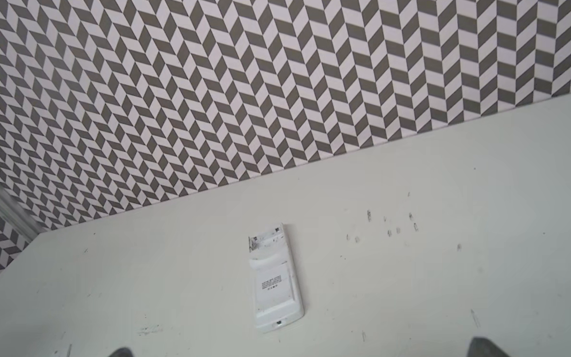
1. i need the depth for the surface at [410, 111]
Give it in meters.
0.521
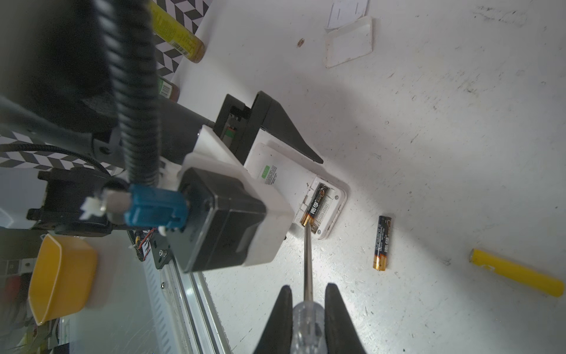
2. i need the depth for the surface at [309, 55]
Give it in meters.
0.260
